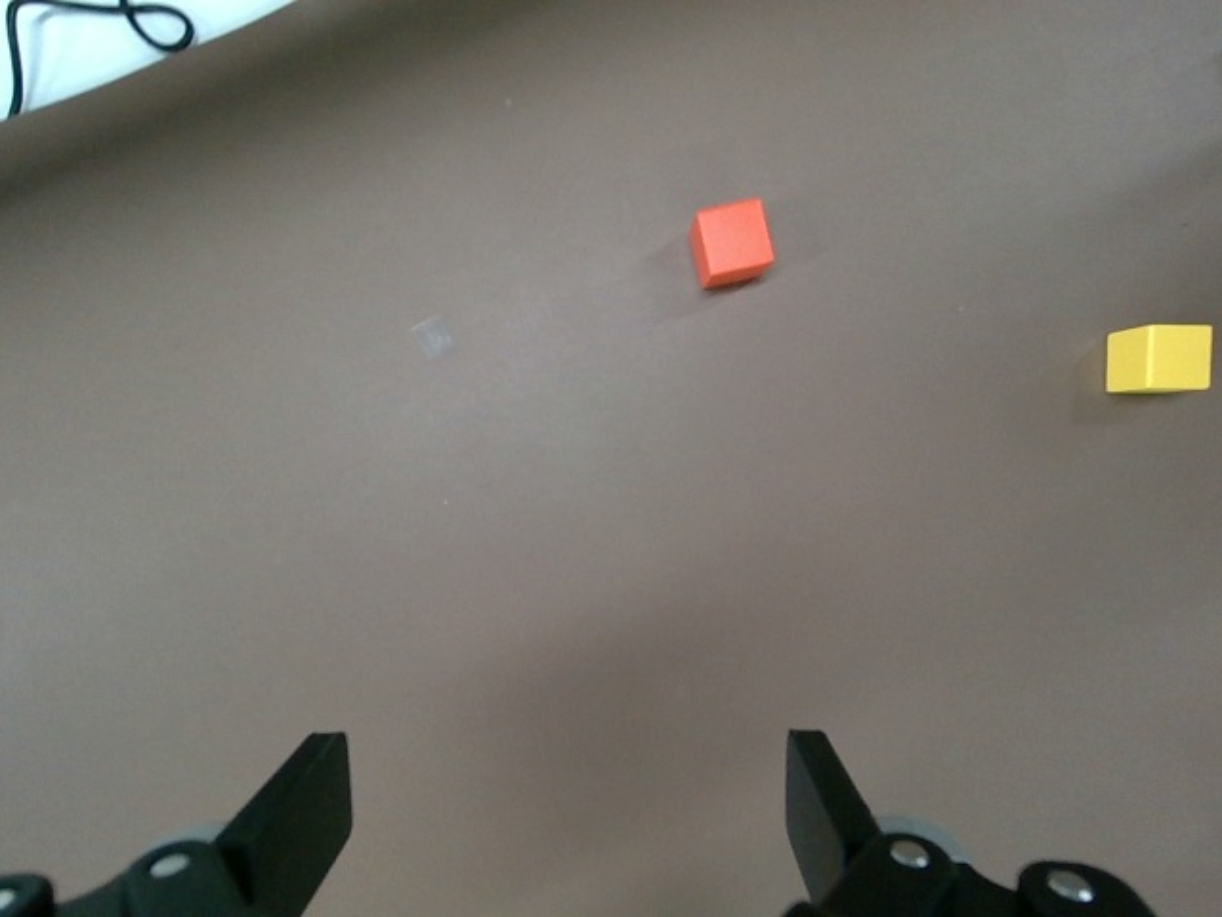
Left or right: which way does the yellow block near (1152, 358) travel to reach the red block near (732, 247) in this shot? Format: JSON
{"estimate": "left"}

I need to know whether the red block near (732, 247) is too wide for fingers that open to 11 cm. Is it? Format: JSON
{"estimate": false}

